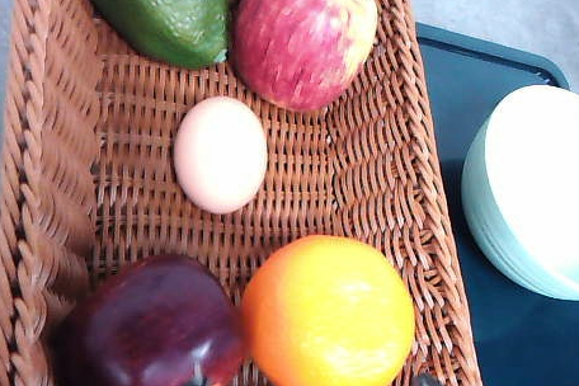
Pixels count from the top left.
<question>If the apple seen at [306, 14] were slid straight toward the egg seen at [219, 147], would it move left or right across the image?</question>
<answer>left</answer>
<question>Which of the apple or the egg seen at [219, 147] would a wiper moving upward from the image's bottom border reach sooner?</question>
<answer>the egg</answer>
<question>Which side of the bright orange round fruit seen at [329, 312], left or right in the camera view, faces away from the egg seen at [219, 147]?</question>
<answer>right</answer>
